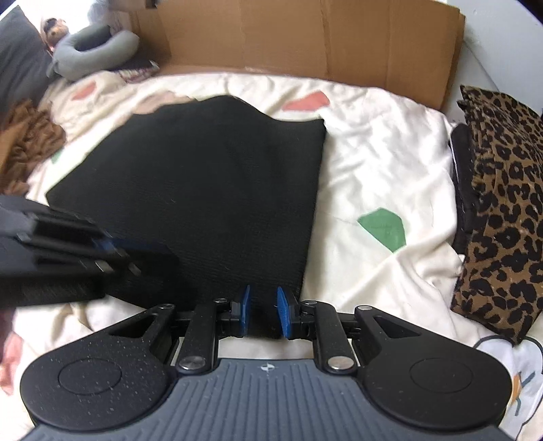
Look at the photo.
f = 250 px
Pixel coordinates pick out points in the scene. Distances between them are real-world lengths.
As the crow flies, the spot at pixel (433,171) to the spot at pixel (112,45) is 78.6 centimetres.
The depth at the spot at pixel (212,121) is 25.4 centimetres.
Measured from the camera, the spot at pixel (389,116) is 30.3 centimetres away.
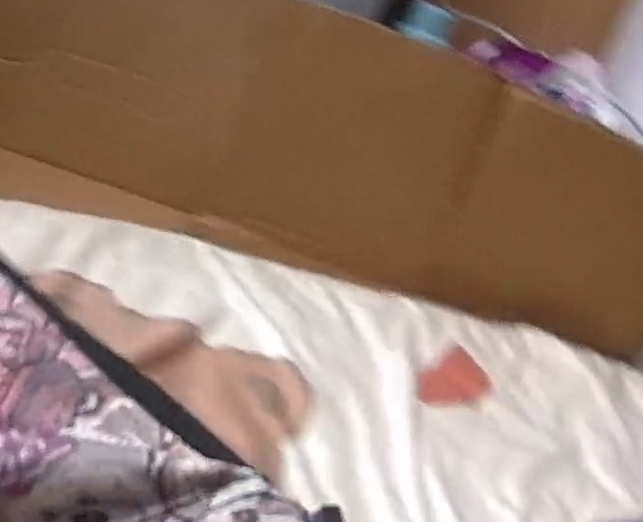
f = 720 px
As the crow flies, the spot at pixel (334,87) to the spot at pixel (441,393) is 27.4 centimetres.
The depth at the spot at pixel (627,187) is 57.0 centimetres.
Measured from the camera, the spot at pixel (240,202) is 64.7 centimetres away.
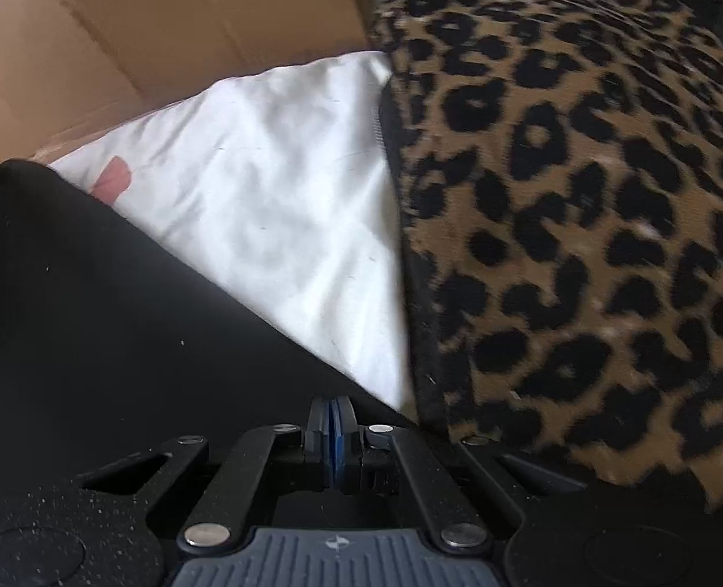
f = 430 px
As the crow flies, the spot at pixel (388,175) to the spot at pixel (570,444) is 15.1 centimetres.
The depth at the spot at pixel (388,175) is 21.3 centimetres.
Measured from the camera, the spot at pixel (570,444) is 12.1 centimetres away.
